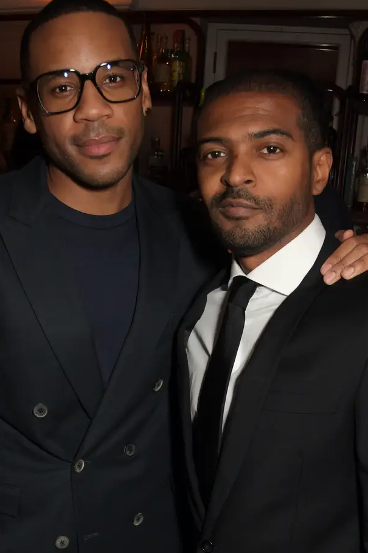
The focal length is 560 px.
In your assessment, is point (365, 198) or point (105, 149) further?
point (365, 198)

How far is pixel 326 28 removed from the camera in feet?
12.3

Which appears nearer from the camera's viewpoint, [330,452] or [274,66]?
[330,452]

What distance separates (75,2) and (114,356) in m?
0.84

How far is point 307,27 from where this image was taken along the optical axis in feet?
12.3

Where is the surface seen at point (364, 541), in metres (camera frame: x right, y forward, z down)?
(0.33, 1.03, 0.49)

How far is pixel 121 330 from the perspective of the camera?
1339 millimetres

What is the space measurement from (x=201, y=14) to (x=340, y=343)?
3.25 m

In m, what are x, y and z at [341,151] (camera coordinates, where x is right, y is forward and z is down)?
(0.94, 3.33, -0.74)

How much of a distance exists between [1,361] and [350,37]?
133 inches

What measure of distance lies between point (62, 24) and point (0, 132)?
9.28ft

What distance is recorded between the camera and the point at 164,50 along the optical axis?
3750 millimetres

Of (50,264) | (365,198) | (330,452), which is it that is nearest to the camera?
(330,452)

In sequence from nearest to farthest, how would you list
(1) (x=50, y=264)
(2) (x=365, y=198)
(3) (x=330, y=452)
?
(3) (x=330, y=452), (1) (x=50, y=264), (2) (x=365, y=198)

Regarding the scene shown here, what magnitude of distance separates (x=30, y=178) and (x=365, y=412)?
0.95 m

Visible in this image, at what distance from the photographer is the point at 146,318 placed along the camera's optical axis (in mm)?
1335

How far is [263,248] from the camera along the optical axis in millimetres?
1218

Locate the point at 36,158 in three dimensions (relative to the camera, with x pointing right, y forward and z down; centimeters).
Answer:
(-39, 145, -31)

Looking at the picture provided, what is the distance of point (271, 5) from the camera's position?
3.51 metres

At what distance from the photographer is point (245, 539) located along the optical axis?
112 cm

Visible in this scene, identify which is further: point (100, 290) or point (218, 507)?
point (100, 290)

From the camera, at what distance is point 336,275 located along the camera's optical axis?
111 centimetres

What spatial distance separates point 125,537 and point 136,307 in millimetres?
589
